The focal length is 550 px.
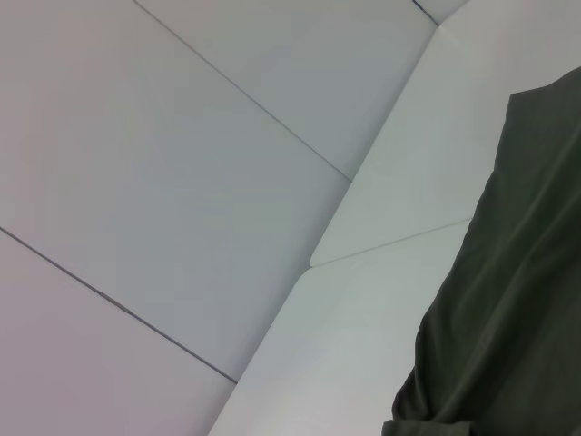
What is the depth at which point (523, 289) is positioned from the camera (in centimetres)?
38.2

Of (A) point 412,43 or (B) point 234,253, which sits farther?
(A) point 412,43

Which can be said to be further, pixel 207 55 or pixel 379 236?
pixel 207 55

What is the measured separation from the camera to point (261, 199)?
35.76 inches

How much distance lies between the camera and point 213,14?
92.9cm

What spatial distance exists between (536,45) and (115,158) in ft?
1.946

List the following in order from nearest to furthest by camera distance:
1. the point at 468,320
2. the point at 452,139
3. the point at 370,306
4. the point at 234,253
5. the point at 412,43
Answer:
1. the point at 468,320
2. the point at 370,306
3. the point at 452,139
4. the point at 234,253
5. the point at 412,43

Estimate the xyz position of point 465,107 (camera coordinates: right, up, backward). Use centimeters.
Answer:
(22.4, 15.0, -72.9)

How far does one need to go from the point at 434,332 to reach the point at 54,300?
549 mm

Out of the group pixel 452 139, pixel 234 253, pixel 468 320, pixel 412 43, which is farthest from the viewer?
pixel 412 43

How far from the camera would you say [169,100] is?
0.877 metres

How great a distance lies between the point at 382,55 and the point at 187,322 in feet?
2.001

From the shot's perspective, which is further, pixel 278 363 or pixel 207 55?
pixel 207 55

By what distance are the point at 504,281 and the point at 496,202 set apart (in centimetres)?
11.5

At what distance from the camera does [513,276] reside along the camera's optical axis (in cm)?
41.0

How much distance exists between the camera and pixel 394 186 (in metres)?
0.765

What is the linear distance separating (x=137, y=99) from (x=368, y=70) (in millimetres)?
427

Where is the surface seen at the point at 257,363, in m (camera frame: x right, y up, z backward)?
(-0.054, -0.203, -0.786)

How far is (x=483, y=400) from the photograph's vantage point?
0.361 m

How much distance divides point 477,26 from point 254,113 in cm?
38.8

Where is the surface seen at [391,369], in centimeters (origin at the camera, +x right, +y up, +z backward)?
(8.5, -13.1, -48.8)

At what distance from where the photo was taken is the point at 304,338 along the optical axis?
697 mm

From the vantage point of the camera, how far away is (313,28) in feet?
3.274
